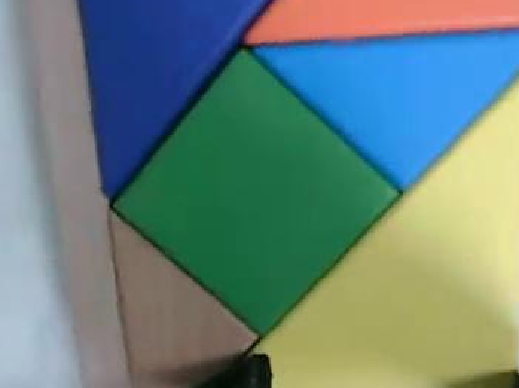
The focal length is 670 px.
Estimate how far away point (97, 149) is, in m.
0.14
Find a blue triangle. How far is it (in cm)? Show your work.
Pixel: (400, 98)
Endpoints: (402, 38), (411, 184)
Apparent size = sqrt((411 - 402)^2 + (184 - 38)^2) = 146 px
Actual size: about 2.7 cm
Distance = focal length * actual size / apparent size = 670 * 2.7 / 146 = 12.4 cm
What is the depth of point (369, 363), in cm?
14.3
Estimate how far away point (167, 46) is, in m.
0.13
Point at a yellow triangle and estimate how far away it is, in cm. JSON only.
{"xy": [394, 359], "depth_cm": 14.3}
